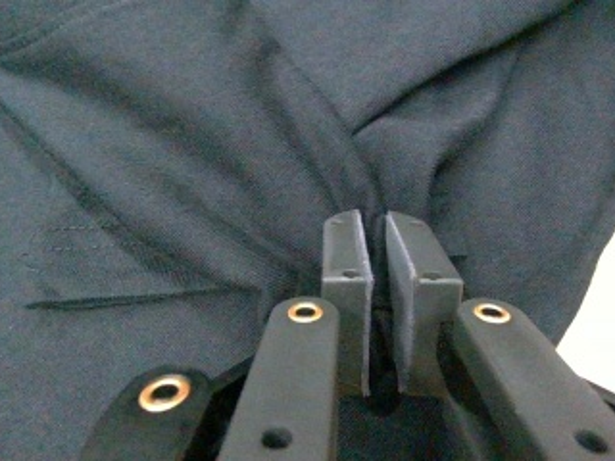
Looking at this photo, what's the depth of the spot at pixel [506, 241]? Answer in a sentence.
Relative to the camera, the spot at pixel [506, 241] sits at a depth of 4.3 inches.
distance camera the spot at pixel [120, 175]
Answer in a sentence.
Along the camera's viewing axis, the spot at pixel [120, 175] is 4.9 inches out.
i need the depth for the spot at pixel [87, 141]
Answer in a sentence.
The scene depth at the spot at pixel [87, 141] is 5.2 inches.
